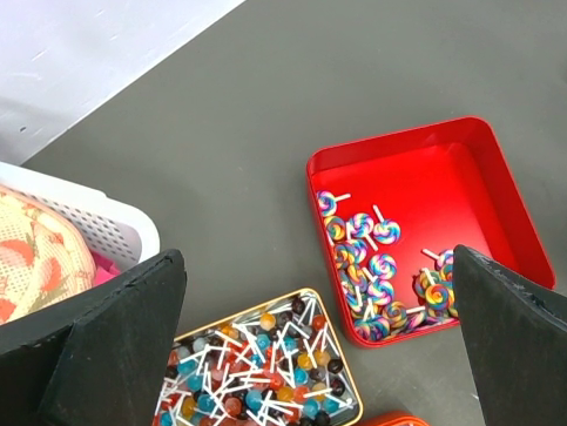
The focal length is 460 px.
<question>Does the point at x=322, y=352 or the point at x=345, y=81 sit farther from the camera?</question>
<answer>The point at x=345, y=81</answer>
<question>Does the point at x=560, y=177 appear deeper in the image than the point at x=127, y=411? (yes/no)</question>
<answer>Yes</answer>
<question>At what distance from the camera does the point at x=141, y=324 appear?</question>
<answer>11.7 cm</answer>
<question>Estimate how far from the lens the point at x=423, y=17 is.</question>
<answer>53.7 cm</answer>
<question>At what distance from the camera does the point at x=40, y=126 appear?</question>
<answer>49.4 cm</answer>
